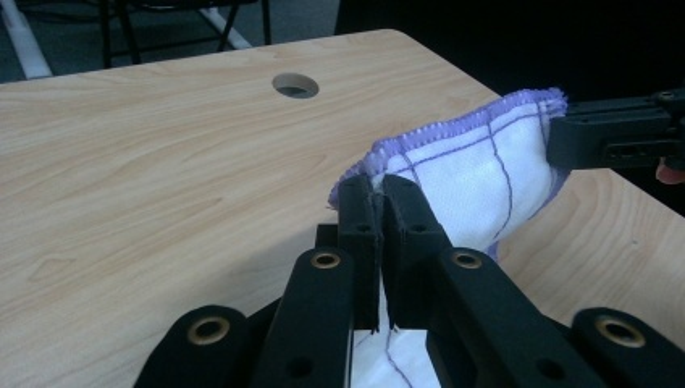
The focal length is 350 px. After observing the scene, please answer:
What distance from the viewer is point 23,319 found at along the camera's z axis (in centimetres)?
17.5

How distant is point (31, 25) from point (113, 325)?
5.859 feet

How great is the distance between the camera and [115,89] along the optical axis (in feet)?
1.01

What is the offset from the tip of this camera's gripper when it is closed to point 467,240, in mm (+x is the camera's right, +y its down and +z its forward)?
(35, 9, 12)

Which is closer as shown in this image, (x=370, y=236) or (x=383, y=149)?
(x=370, y=236)

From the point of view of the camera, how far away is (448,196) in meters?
0.12

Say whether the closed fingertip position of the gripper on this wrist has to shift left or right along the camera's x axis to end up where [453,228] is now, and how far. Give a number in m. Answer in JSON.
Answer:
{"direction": "right", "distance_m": 0.028}

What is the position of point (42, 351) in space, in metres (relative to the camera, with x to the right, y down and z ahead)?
(-0.144, 0.076, 0.168)

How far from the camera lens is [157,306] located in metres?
0.19

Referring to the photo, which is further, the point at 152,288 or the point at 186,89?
the point at 186,89

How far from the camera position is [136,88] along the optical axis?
31.5 centimetres

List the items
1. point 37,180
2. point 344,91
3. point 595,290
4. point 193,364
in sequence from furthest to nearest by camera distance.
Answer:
point 344,91, point 595,290, point 37,180, point 193,364

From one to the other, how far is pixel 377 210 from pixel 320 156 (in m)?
0.22

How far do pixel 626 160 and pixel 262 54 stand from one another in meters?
0.36

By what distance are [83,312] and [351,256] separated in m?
0.18

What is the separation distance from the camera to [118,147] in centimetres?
26.4

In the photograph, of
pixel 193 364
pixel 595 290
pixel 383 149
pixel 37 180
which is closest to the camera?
pixel 193 364

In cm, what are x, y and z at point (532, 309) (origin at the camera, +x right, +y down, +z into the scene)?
(3.1, 1.9, 5.7)

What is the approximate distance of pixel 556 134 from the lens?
151mm

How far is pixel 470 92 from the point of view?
0.45 metres

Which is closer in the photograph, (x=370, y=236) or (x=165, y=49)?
(x=370, y=236)

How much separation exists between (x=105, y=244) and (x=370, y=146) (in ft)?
0.73

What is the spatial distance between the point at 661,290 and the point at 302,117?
340 mm

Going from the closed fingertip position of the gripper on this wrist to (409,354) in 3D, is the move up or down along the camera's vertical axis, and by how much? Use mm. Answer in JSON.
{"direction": "down", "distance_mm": 79}

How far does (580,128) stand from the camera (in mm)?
144

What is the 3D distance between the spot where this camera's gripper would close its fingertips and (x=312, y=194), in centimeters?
16.3

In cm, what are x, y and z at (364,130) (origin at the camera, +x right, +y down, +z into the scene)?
(2.1, -6.3, 34.6)
